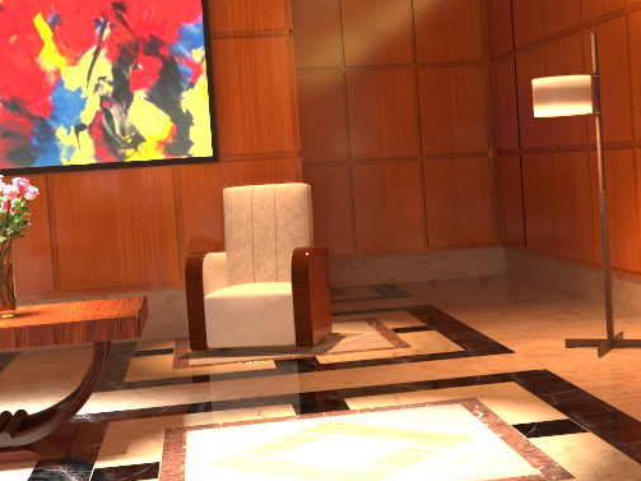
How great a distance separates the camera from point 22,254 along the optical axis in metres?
7.31

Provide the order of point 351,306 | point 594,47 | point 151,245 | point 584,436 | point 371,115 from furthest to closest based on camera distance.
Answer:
point 371,115
point 351,306
point 151,245
point 594,47
point 584,436

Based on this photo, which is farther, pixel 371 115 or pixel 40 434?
pixel 371 115

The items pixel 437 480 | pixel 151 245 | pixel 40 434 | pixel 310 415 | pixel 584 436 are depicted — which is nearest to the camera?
pixel 437 480

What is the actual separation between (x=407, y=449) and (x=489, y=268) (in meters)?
5.93

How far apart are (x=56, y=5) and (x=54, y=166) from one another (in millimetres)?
1010

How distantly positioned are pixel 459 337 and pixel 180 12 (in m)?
2.73

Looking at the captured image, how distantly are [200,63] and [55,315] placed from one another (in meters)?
3.10

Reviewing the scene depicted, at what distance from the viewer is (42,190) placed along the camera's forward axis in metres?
7.30

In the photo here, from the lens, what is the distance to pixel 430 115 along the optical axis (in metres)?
9.75

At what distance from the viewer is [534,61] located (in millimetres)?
8497

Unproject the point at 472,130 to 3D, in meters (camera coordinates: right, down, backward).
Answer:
(1.33, -0.96, -9.80)

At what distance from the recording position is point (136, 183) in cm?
736

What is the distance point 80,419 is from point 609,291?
8.97 ft

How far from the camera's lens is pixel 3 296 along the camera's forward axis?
4628mm

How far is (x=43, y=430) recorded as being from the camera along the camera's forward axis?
4.48m

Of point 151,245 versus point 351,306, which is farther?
point 351,306

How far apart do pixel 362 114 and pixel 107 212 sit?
9.99 ft

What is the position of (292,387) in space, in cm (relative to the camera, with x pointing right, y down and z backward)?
(-13, 71, -551)

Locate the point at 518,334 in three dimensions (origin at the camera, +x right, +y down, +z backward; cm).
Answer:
(116, 55, -657)

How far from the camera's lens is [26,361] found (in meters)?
6.93

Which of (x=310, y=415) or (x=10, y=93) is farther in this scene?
(x=10, y=93)

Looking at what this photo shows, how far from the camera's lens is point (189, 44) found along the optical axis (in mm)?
7282
